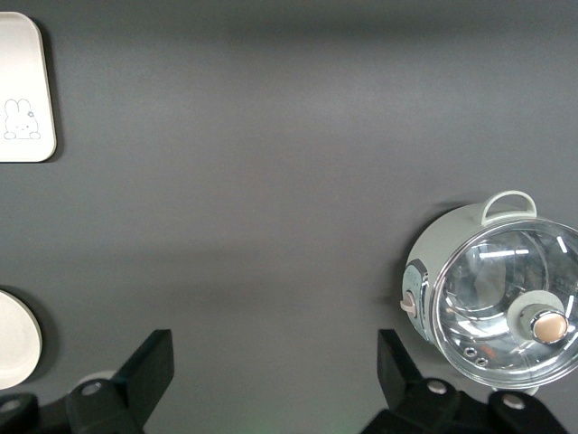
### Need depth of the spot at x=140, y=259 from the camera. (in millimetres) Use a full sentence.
From the lens, the spot at x=140, y=259 is about 603 millimetres away.

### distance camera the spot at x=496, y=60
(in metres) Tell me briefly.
The spot at x=496, y=60 is at a depth of 0.526 metres.

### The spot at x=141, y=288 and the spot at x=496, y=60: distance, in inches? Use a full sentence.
In the real scene, the spot at x=141, y=288 and the spot at x=496, y=60 are separated by 27.1 inches, point to point.

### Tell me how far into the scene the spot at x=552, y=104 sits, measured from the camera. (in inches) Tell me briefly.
The spot at x=552, y=104 is at a depth of 21.1 inches.

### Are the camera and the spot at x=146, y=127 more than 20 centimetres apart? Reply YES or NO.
YES

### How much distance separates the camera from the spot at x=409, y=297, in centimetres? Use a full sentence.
Along the camera's viewing axis, the spot at x=409, y=297 is 51.9 centimetres out.

